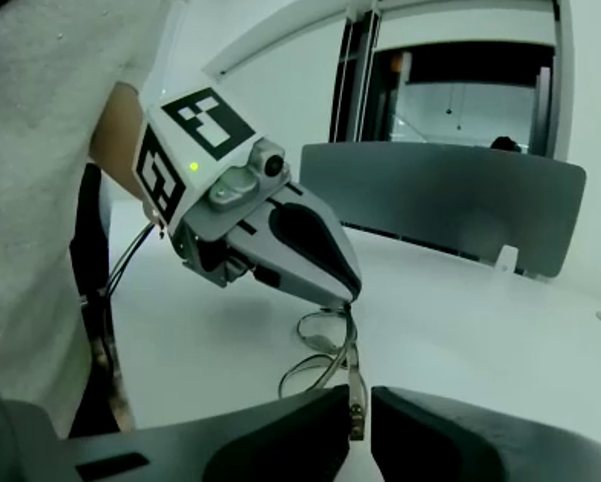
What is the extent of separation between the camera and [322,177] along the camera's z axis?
77.4cm

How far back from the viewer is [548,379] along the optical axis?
0.11m

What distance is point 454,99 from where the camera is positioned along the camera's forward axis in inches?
34.47

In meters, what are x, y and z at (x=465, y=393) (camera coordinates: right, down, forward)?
(0.116, 0.111, 0.119)

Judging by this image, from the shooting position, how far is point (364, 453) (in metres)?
0.10

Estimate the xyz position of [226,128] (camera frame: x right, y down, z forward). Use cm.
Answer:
(-5.3, -7.8, 15.9)

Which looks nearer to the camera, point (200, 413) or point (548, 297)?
point (200, 413)

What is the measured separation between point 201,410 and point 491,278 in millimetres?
483

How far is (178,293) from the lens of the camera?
0.27m

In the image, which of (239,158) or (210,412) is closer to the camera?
(210,412)

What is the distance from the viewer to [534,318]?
0.665 ft

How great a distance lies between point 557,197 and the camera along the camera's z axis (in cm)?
28.4

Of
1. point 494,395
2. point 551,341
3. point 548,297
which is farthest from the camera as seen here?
point 548,297

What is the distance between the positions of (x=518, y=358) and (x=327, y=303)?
19.7cm

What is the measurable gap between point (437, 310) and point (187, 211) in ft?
0.90

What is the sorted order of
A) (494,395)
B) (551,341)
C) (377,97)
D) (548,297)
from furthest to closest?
(377,97)
(548,297)
(551,341)
(494,395)

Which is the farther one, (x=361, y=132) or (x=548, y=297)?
(x=361, y=132)

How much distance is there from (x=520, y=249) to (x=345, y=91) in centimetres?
101.2

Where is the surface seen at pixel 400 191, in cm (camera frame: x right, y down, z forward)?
(25.5, -13.5, 56.3)

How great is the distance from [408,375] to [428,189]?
1.588 feet

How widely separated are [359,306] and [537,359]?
0.20m

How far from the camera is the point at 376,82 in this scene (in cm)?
93.7

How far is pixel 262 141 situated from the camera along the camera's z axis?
177 millimetres
